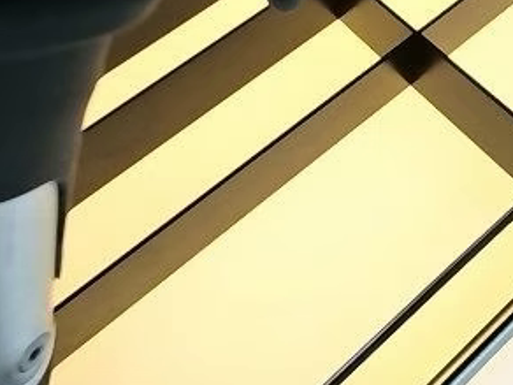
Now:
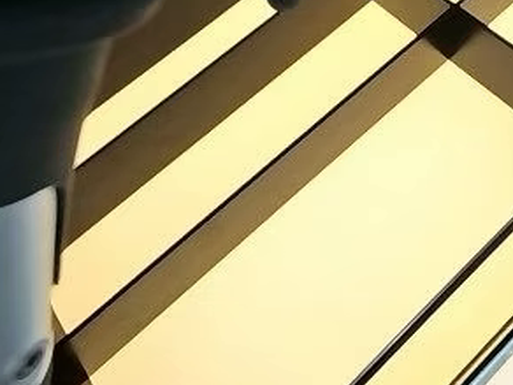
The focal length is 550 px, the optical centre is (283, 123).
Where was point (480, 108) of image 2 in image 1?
[440, 136]
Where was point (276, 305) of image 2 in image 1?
[221, 328]
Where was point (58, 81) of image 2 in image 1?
on the gripper
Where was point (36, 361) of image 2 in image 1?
on the gripper
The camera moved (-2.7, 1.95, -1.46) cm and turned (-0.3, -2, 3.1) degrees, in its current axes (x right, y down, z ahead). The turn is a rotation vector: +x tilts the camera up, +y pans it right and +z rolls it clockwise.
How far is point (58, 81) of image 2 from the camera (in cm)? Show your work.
Same point in image 1: it moves with the camera, so can't triangulate
Depth ≈ 6.1 cm
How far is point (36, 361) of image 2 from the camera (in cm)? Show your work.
Same point in image 1: it moves with the camera, so can't triangulate
Depth ≈ 7.4 cm
